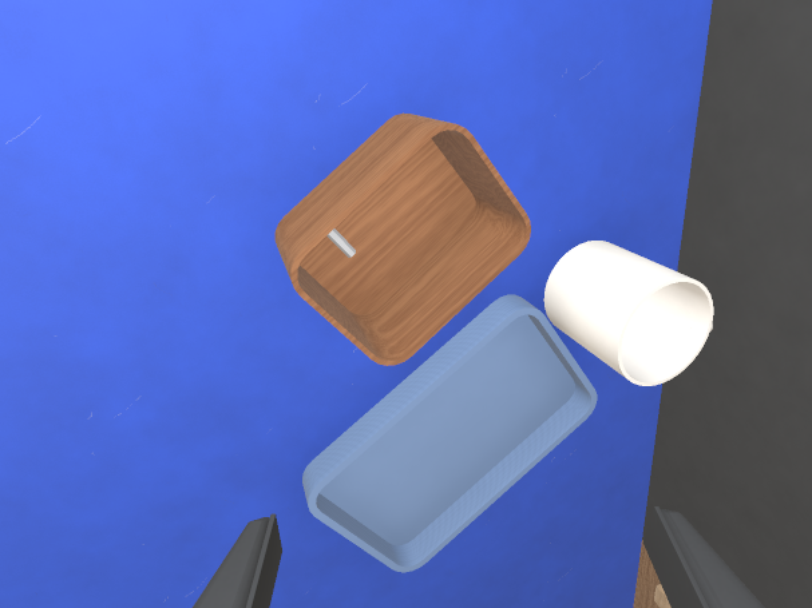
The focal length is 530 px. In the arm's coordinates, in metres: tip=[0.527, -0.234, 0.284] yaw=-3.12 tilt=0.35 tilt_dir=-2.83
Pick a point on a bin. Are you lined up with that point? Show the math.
Bin: at (403, 235)
Going straight down, the gripper lands at: (276, 194)
Error right in the picture ~ 0.087 m
Error up in the picture ~ -0.037 m
Picture right, in the arm's axes = (cos(yaw), sin(yaw)) = (cos(-3.12), sin(-3.12)) = (-1.000, -0.022)
Picture up, in the arm's axes = (-sin(yaw), cos(yaw)) = (0.022, -1.000)
Move = error right * picture right + error up * picture up = 0.087 * (-1.000, -0.022) + (-0.037) * (0.022, -1.000) = (-0.088, 0.035) m
New position = tip + move = (0.527, -0.234) + (-0.088, 0.035) = (0.439, -0.199) m
Distance to move = sqrt((-0.088)**2 + 0.035**2) = 0.095 m
Lined up (within 0.02 m)? 0.095 >= 0.02, so no
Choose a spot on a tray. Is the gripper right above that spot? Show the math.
Tray: at (451, 437)
Going straight down, the gripper lands at: (276, 194)
Error right in the picture ~ 0.131 m
Error up in the picture ~ -0.233 m
Picture right, in the arm's axes = (cos(yaw), sin(yaw)) = (cos(-3.12), sin(-3.12)) = (-1.000, -0.022)
Picture up, in the arm's axes = (-sin(yaw), cos(yaw)) = (0.022, -1.000)
Move = error right * picture right + error up * picture up = 0.131 * (-1.000, -0.022) + (-0.233) * (0.022, -1.000) = (-0.136, 0.230) m
New position = tip + move = (0.527, -0.234) + (-0.136, 0.230) = (0.391, -0.004) m
Distance to move = sqrt((-0.136)**2 + 0.230**2) = 0.267 m
Lined up (within 0.02 m)? 0.267 >= 0.02, so no
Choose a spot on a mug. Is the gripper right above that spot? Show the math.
Mug: at (607, 301)
Going straight down, the gripper lands at: (276, 194)
Error right in the picture ~ 0.224 m
Error up in the picture ~ -0.082 m
Picture right, in the arm's axes = (cos(yaw), sin(yaw)) = (cos(-3.12), sin(-3.12)) = (-1.000, -0.022)
Picture up, in the arm's axes = (-sin(yaw), cos(yaw)) = (0.022, -1.000)
Move = error right * picture right + error up * picture up = 0.224 * (-1.000, -0.022) + (-0.082) * (0.022, -1.000) = (-0.226, 0.077) m
New position = tip + move = (0.527, -0.234) + (-0.226, 0.077) = (0.301, -0.157) m
Distance to move = sqrt((-0.226)**2 + 0.077**2) = 0.239 m
Lined up (within 0.02 m)? 0.239 >= 0.02, so no
